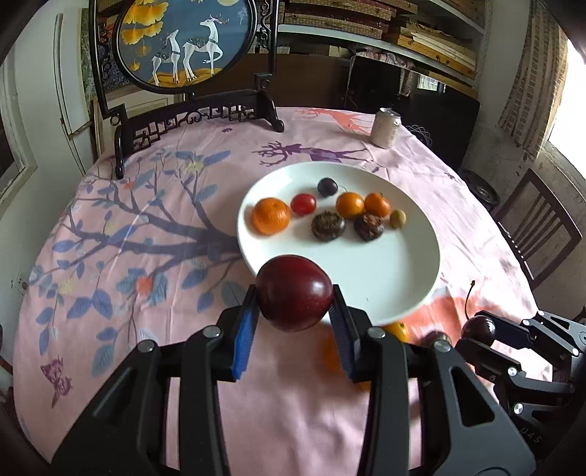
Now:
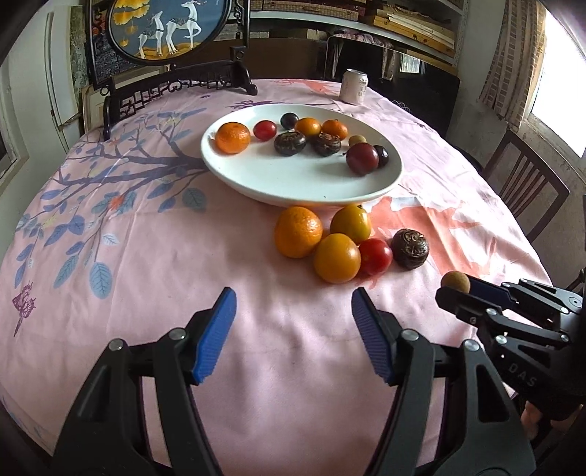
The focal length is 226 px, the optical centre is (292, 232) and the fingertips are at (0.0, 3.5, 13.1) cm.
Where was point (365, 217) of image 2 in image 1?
[404, 324]
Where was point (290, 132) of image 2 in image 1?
[329, 211]
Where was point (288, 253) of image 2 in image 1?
[334, 366]
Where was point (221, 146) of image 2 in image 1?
[257, 225]
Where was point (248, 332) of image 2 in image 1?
[301, 432]
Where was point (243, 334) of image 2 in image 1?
[297, 435]
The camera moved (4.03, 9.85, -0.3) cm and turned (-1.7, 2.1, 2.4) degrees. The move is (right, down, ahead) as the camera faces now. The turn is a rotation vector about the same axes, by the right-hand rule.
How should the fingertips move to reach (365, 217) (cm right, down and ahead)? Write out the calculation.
Match in image 1: (404, 324)
Lens distortion: too large to triangulate
Estimated depth: about 18.5 cm
Right of the camera: about 6.2 cm
Down from the camera: about -1.2 cm
Offset = (right, down, depth) - fingertips = (6.2, -1.2, 18.5) - (0.0, 3.5, 13.1) = (6.2, -4.7, 5.4) cm
If I closed now, would that point be between the fingertips? no
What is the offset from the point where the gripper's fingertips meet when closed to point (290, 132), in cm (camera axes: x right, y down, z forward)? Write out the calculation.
Match in image 1: (329, 211)
Lens distortion: too large to triangulate
Estimated depth: about 27.4 cm
Right of the camera: about -0.3 cm
Down from the camera: about -13.0 cm
Offset = (right, down, depth) - fingertips = (-0.3, -13.0, 27.4) - (0.0, 3.5, 13.1) = (-0.3, -16.5, 14.3) cm
If I closed now, would that point be between the fingertips? no
